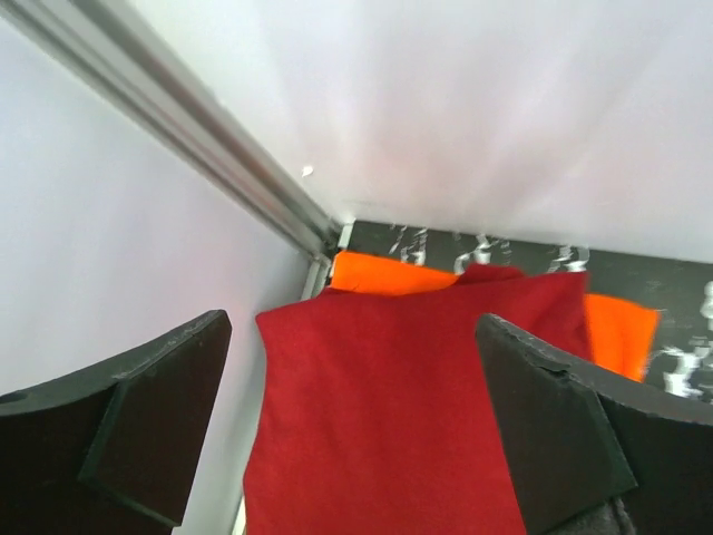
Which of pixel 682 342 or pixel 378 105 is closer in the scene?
pixel 378 105

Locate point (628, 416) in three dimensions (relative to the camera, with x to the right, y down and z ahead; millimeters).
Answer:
(44, 23, 69)

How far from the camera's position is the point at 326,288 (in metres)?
0.329

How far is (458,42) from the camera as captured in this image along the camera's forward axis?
16.4cm

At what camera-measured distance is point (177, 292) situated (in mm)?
275

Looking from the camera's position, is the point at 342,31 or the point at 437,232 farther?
the point at 437,232

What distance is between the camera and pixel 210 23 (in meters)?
0.186

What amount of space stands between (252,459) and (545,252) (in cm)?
26.3

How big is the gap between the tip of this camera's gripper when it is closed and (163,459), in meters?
0.069

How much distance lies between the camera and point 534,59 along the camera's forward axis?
162 millimetres

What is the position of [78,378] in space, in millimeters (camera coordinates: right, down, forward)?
(-57, 22, 87)

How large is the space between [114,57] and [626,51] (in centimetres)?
20.9

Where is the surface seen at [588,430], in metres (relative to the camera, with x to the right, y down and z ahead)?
(0.042, 0.029, 0.079)

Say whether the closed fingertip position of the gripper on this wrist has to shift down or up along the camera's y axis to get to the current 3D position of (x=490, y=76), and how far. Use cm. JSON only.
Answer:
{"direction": "up", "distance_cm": 9.9}

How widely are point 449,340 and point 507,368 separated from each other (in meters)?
0.168

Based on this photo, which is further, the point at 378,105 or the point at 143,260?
the point at 143,260

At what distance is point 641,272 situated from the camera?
297mm

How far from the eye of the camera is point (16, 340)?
7.57 inches

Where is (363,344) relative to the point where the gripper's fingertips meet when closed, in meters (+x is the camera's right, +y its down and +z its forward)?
(0.006, 0.032, 0.158)

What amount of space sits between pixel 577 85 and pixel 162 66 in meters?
0.188

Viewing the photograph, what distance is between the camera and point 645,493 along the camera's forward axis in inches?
2.52

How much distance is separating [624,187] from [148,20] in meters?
0.248

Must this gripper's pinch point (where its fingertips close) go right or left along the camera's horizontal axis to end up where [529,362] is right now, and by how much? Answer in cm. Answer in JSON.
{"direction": "right", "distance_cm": 4.4}

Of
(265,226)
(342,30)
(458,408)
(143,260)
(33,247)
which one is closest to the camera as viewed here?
(342,30)

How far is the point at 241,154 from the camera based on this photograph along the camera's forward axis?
276 mm

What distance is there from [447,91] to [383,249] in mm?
185

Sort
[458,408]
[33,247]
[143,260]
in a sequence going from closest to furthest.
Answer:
[33,247], [143,260], [458,408]
